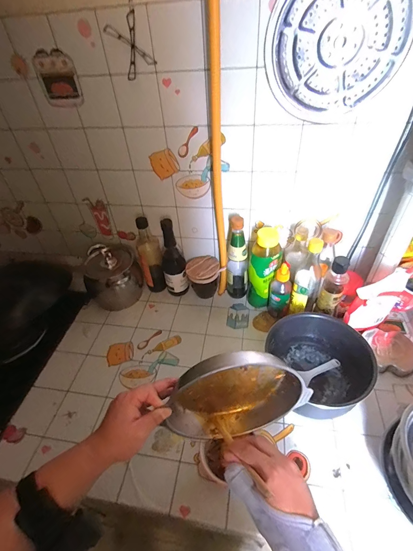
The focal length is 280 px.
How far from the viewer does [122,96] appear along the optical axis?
24.36 inches

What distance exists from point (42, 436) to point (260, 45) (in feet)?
2.87

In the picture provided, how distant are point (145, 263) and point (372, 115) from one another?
63.4 cm

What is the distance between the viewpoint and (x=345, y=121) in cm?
56.6

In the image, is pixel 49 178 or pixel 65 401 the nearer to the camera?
pixel 65 401

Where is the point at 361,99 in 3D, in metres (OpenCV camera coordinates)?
(0.292, -0.331, 0.534)

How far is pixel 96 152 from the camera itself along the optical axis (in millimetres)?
705

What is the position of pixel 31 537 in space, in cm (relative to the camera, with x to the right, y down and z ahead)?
(-19.8, 29.7, 32.2)

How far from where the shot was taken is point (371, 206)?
670mm

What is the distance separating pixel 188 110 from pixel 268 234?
32.2cm

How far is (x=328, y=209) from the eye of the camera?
697mm

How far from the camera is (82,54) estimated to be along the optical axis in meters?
0.57

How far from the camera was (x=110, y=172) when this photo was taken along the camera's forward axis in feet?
2.38

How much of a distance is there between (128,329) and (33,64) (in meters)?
0.63

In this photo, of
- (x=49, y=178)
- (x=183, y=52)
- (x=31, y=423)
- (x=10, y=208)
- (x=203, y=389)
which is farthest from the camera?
(x=10, y=208)

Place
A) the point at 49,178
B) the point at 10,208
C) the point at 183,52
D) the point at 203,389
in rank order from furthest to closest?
the point at 10,208 → the point at 49,178 → the point at 183,52 → the point at 203,389

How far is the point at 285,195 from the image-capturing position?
0.69 m

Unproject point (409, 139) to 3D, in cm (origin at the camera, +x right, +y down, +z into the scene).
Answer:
(40.7, -27.4, 57.1)

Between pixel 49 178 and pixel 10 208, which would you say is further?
pixel 10 208

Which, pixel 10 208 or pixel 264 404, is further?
pixel 10 208

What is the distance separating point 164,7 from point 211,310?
659 millimetres

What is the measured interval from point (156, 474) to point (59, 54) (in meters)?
0.84

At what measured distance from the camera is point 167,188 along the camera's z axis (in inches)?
28.81
